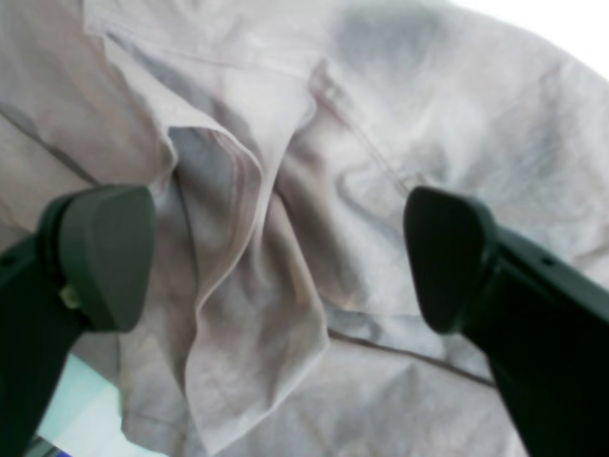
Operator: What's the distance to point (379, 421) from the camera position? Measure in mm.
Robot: I'd say 172 mm.
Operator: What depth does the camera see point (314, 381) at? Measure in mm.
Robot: Looks like 169 mm.
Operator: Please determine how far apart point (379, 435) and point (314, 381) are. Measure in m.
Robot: About 0.041 m apart.
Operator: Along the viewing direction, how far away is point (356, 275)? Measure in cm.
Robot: It's roughly 16.0 cm from the lens.
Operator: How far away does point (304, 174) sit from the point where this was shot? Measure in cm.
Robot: About 15.9 cm.
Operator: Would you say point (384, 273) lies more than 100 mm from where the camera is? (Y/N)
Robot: Y
